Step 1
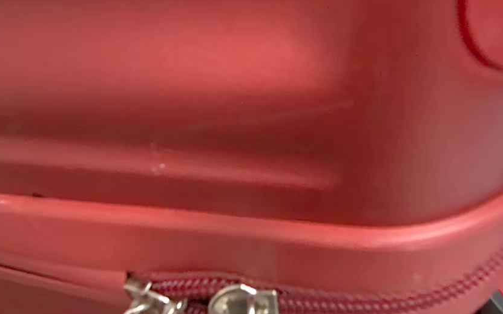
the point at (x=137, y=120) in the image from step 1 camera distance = 0.08 metres
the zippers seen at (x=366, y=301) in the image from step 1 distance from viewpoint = 0.09 metres
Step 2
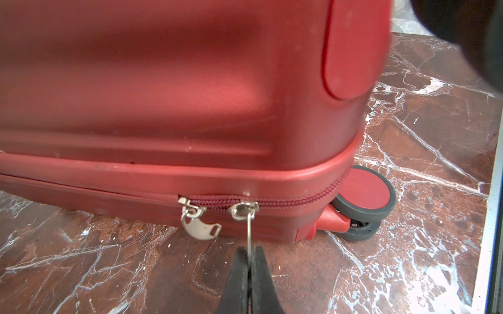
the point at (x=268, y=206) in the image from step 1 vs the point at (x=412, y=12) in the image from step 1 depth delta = 0.03 metres
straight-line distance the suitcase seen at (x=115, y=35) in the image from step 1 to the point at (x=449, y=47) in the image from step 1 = 0.05 metres
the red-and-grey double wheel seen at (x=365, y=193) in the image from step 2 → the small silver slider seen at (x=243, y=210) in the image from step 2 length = 0.12 metres
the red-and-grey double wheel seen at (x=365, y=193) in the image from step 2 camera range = 0.16 metres
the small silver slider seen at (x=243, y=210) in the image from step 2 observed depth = 0.10 metres
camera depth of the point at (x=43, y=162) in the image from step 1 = 0.09 metres
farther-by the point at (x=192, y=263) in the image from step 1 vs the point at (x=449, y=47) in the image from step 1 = 0.04 metres
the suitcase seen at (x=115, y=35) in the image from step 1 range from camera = 0.07 metres
